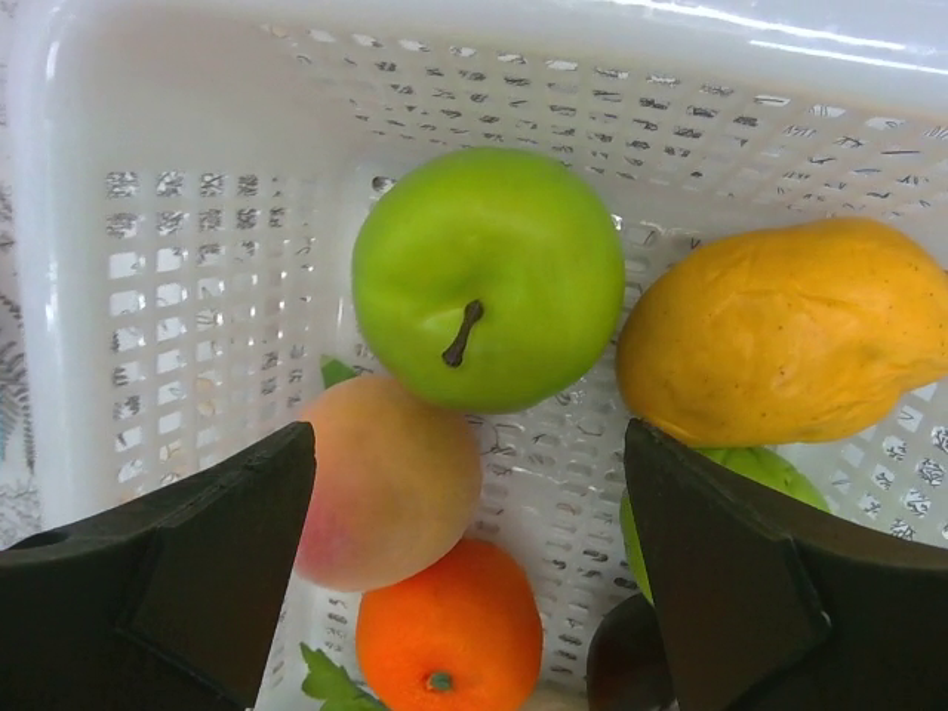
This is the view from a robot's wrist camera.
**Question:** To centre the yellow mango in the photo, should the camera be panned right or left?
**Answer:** Right.

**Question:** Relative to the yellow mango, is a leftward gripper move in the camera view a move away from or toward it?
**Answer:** Away from.

